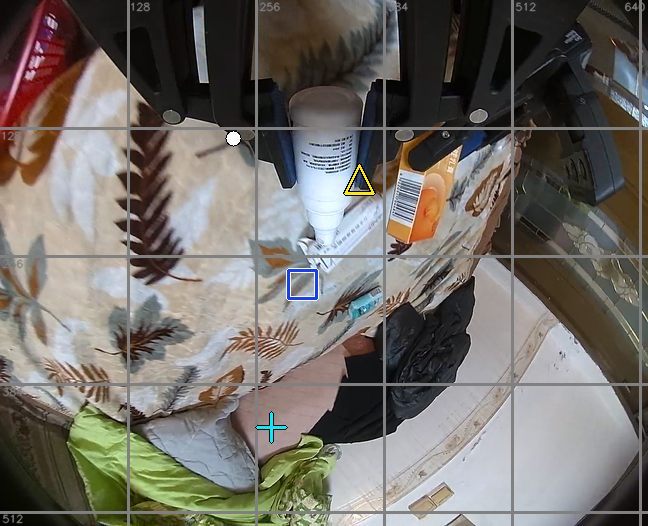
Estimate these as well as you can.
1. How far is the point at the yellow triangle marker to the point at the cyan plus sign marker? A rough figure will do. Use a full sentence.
As the crow flies, the point at the yellow triangle marker to the point at the cyan plus sign marker is 69 cm.
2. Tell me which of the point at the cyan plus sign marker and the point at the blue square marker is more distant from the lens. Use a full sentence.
Depth comparison of the point at the cyan plus sign marker and the point at the blue square marker: the farther is the point at the cyan plus sign marker.
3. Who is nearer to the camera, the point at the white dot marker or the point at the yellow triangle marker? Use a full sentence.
Weighing the point at the white dot marker against the point at the yellow triangle marker for camera distance, the nearer is the point at the yellow triangle marker.
